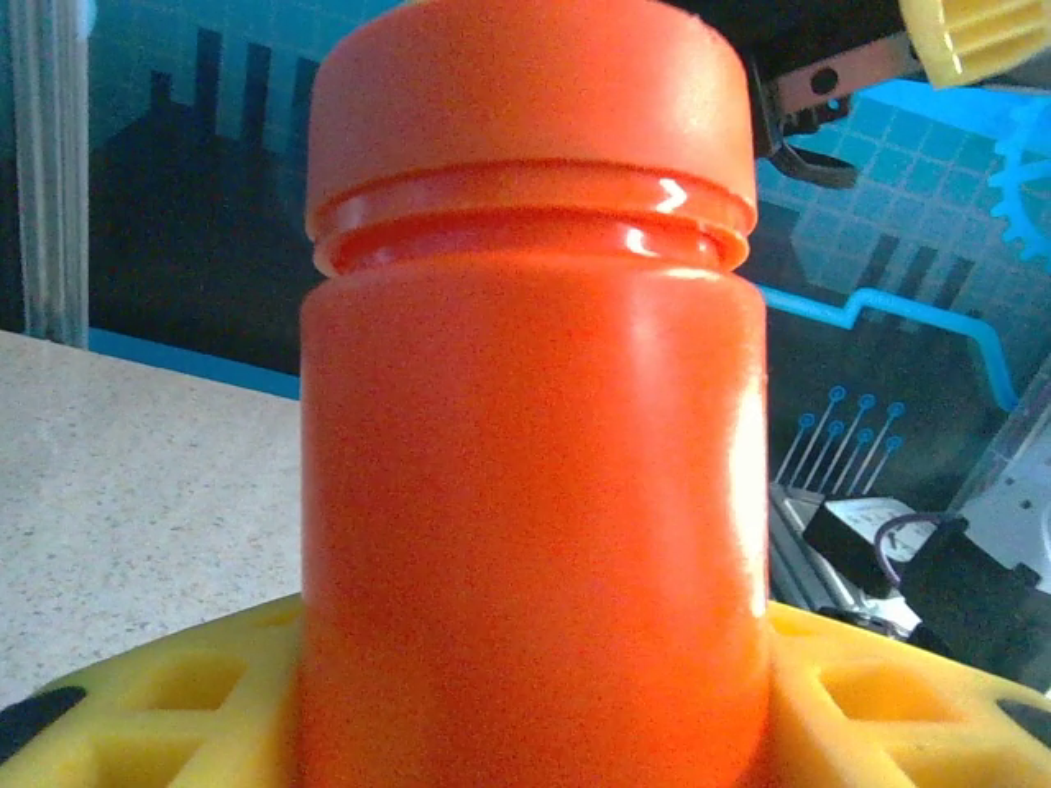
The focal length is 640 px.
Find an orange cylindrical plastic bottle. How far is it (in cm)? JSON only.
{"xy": [534, 348], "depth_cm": 5.1}
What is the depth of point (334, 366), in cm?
5.7
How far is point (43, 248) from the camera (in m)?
0.59
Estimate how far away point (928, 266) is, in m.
0.64
